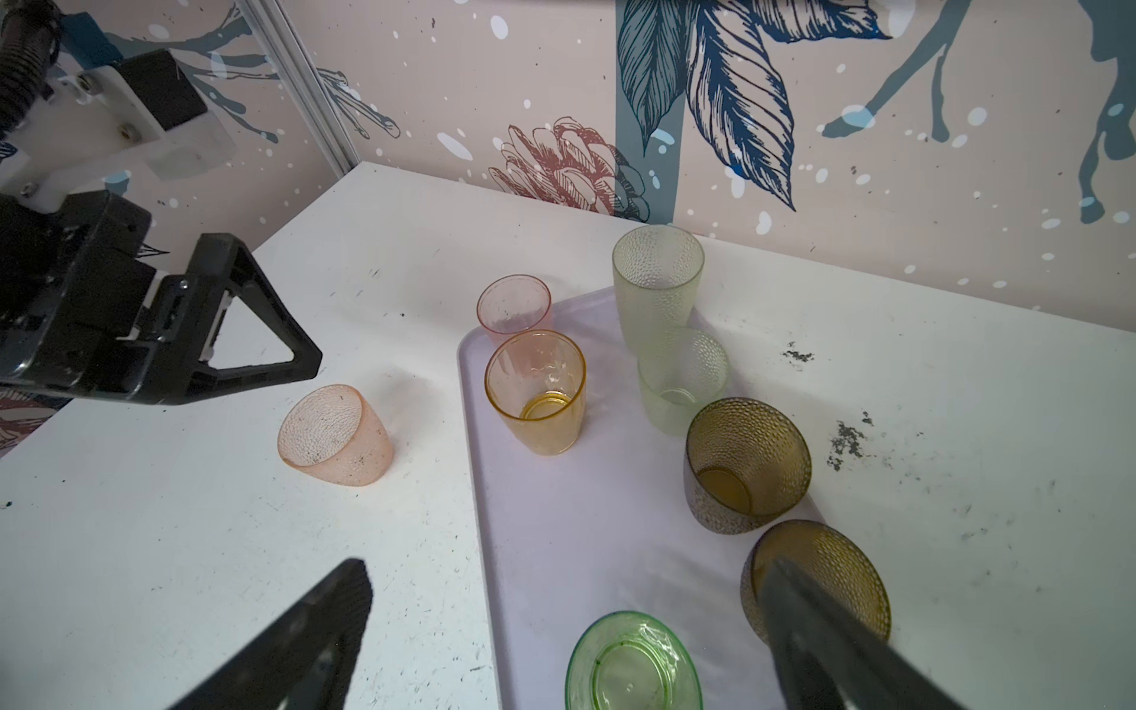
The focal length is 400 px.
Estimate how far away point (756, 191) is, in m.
0.479
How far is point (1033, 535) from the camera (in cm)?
30.3
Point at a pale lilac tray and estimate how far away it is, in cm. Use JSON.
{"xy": [597, 543], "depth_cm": 33.3}
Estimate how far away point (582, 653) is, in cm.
23.6
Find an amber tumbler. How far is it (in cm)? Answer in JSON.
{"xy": [826, 555], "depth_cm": 26.2}
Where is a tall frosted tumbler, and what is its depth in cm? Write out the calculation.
Position in the image: (657, 257)
Opposite edges: (656, 225), (663, 332)
Size in pixels = √((663 - 656)² + (332 - 225)²) = 107 px
Physical size ≈ 9.5 cm
Depth = focal length × physical size / size in pixels = 400 × 9.5 / 107 = 35.5 cm
